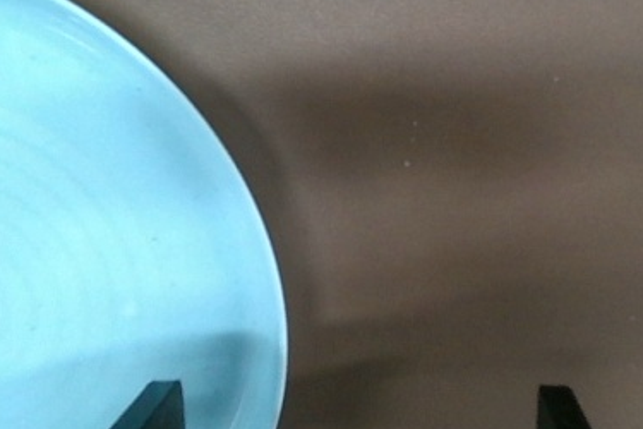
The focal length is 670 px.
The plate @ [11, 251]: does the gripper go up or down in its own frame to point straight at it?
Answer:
up
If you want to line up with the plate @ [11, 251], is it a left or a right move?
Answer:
left
